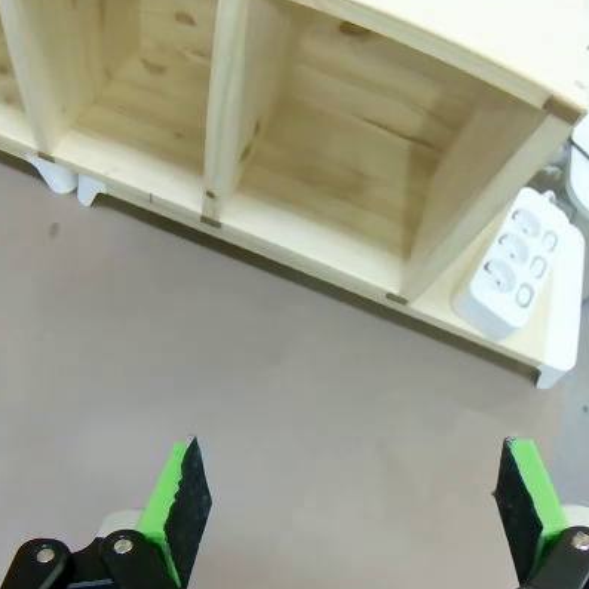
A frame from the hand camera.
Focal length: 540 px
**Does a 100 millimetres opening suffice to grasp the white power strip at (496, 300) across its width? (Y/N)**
Y

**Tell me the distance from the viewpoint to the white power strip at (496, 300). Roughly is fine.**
50 centimetres

